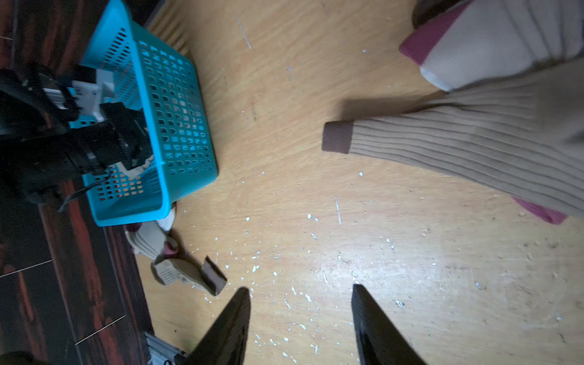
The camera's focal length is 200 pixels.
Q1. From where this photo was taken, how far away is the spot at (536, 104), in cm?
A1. Estimated at 13.5 centimetres.

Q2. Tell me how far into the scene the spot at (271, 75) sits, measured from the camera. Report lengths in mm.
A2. Its depth is about 268 millimetres.

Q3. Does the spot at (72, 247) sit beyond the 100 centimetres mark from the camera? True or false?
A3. false

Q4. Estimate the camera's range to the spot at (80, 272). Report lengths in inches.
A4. Its depth is about 23.0 inches.

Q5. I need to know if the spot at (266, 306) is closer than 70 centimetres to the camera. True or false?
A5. true

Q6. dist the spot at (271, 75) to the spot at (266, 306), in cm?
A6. Straight line: 33.0 centimetres.

